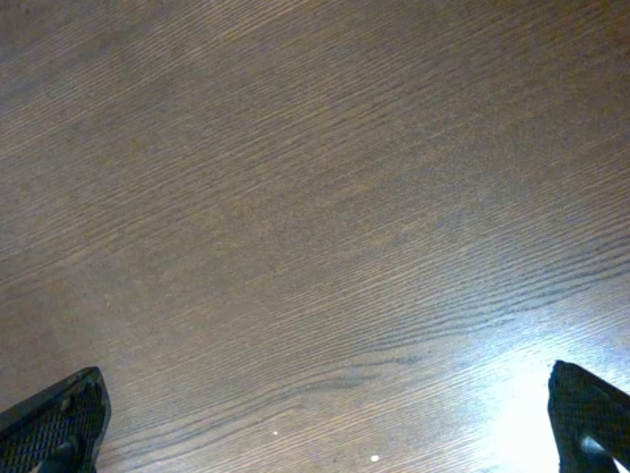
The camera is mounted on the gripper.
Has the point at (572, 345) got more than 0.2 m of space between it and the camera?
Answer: yes
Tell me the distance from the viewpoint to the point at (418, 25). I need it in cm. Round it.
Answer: Close to 31 cm.
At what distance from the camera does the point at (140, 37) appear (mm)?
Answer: 319 mm from the camera.
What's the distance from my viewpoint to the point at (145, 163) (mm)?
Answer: Its depth is about 325 mm.
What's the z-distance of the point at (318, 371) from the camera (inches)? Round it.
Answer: 13 in or so.
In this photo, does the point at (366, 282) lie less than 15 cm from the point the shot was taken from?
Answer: no
